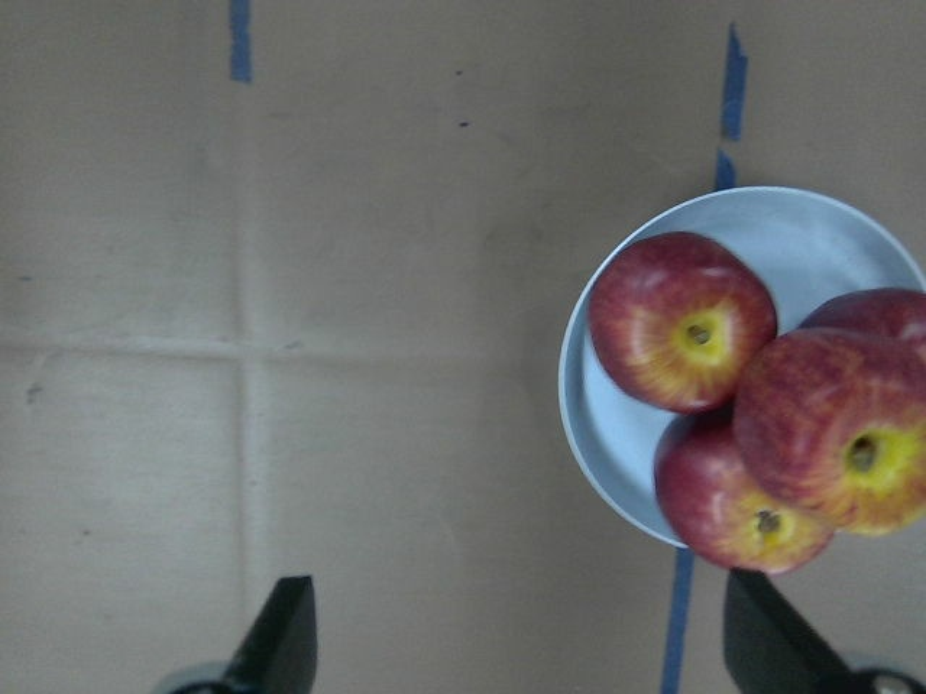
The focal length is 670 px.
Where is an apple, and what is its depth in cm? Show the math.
Location: (680, 314)
Opposite edges: (625, 390), (727, 248)
Size in the image = sqrt((727 - 625)^2 + (390 - 248)^2) = 175 px
Actual size: about 7.1 cm
Distance = focal length * actual size / size in the image = 670 * 7.1 / 175 = 27.2 cm
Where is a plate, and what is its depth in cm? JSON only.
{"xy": [812, 246], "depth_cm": 32.3}
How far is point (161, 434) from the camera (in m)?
0.357
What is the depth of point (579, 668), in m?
0.374
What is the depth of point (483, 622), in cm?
37.1
